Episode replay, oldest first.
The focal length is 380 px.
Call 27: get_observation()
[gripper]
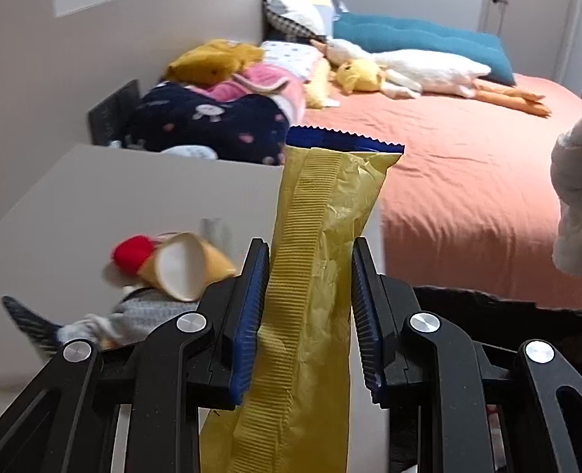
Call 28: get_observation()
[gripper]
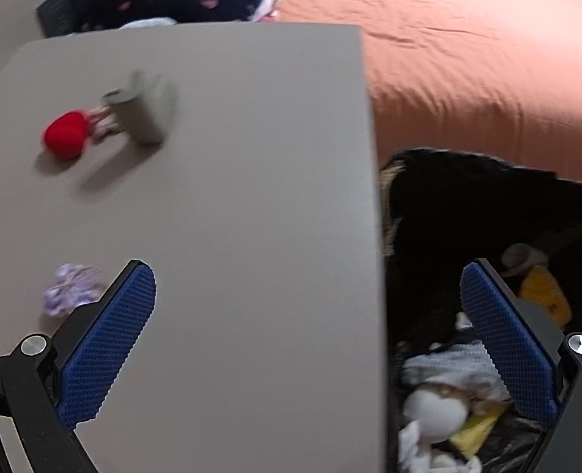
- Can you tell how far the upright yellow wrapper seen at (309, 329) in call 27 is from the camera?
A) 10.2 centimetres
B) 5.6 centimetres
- A) 10.2 centimetres
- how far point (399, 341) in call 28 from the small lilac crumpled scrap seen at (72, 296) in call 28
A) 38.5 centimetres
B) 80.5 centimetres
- A) 38.5 centimetres
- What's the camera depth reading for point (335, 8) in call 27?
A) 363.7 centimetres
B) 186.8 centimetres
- B) 186.8 centimetres
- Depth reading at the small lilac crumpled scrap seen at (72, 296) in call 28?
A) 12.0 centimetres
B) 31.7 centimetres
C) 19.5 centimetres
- C) 19.5 centimetres
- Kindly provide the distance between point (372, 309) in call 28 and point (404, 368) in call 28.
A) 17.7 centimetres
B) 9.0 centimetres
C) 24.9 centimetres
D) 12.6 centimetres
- C) 24.9 centimetres
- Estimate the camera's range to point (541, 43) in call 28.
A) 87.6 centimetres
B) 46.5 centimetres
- A) 87.6 centimetres
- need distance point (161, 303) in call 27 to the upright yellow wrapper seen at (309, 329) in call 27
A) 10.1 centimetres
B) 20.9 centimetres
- B) 20.9 centimetres
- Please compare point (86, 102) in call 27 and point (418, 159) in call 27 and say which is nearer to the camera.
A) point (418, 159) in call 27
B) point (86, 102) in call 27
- B) point (86, 102) in call 27
